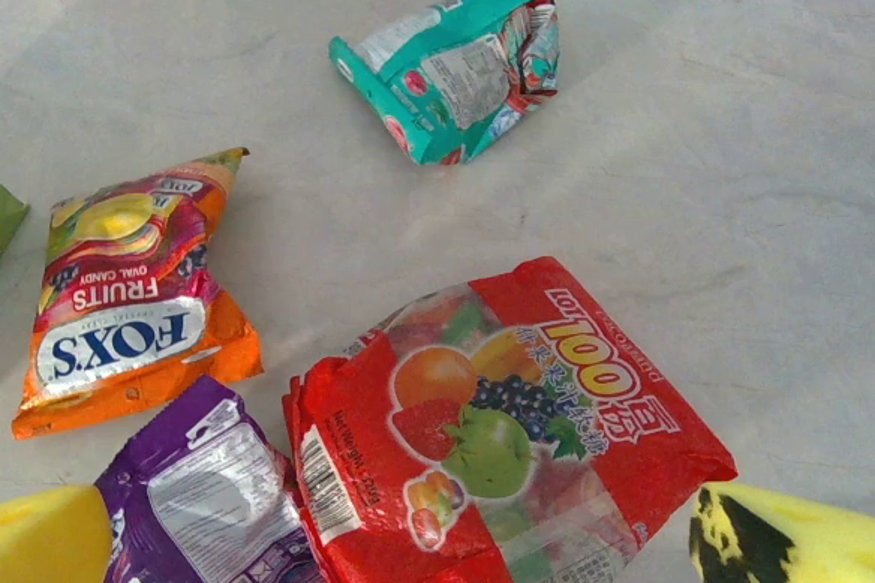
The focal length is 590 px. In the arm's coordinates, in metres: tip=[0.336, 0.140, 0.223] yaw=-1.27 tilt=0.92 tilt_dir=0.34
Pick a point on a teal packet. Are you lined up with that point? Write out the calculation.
Teal packet: pixel (457, 71)
Spot straight below the gripper: (417, 555)
Error right in the image ≈ 0.032 m
Error up in the image ≈ 0.270 m
Image right, in the arm's axes = (cos(yaw), sin(yaw)) = (cos(-1.27), sin(-1.27)) = (0.296, -0.955)
Image up, in the arm's axes = (-sin(yaw), cos(yaw)) = (0.955, 0.296)
Move = error right × image right + error up × image up = 0.032 × (0.296, -0.955) + 0.270 × (0.955, 0.296) = (0.267, 0.049) m
Goal = tip + move = (0.336, 0.140) + (0.267, 0.049) = (0.603, 0.189) m
Distance to move = √(0.267² + 0.049²) = 0.271 m
Lined up (within 0.02 m)? 0.271 ≥ 0.02, so no
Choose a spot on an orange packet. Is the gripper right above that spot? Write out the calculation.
Orange packet: pixel (137, 321)
Spot straight below the gripper: (417, 555)
Error right in the image ≈ -0.143 m
Error up in the image ≈ 0.116 m
Image right, in the arm's axes = (cos(yaw), sin(yaw)) = (cos(-1.27), sin(-1.27)) = (0.296, -0.955)
Image up, in the arm's axes = (-sin(yaw), cos(yaw)) = (0.955, 0.296)
Move = error right × image right + error up × image up = -0.143 × (0.296, -0.955) + 0.116 × (0.955, 0.296) = (0.068, 0.171) m
Goal = tip + move = (0.336, 0.140) + (0.068, 0.171) = (0.404, 0.311) m
Distance to move = √(0.068² + 0.171²) = 0.184 m
Lined up (within 0.02 m)? 0.184 ≥ 0.02, so no
